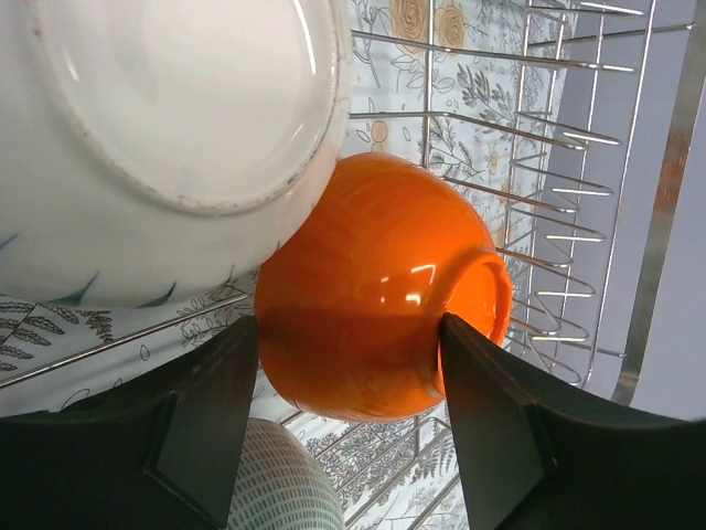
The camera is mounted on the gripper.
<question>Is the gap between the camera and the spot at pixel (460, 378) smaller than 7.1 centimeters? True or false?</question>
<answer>False.</answer>
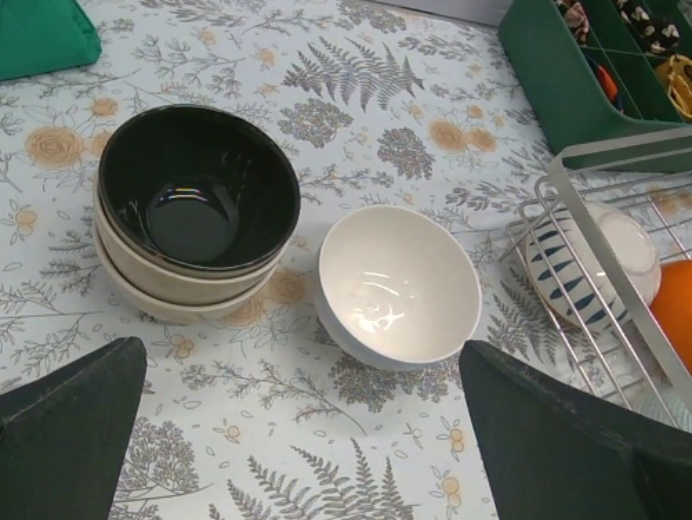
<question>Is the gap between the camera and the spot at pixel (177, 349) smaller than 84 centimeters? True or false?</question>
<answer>True.</answer>
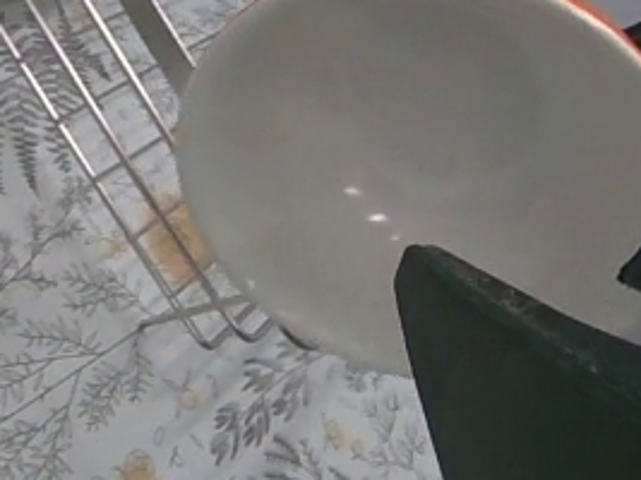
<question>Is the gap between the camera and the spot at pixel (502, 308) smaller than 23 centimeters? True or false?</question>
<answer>True.</answer>
